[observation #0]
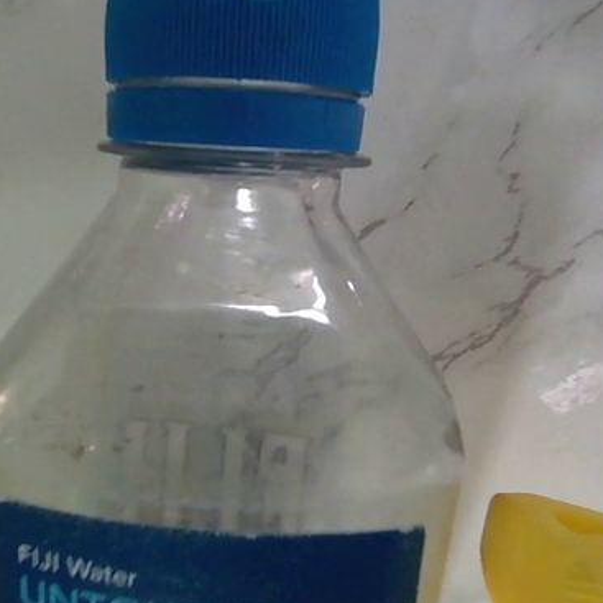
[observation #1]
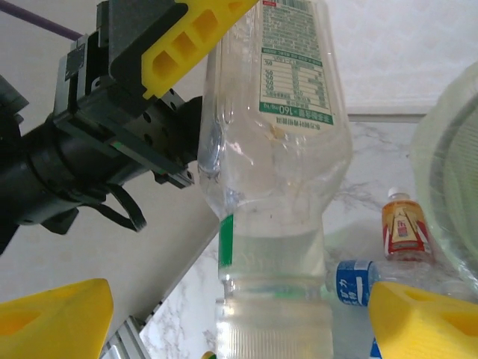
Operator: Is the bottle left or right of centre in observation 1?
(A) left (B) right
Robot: (B) right
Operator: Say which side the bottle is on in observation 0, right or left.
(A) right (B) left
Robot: (B) left
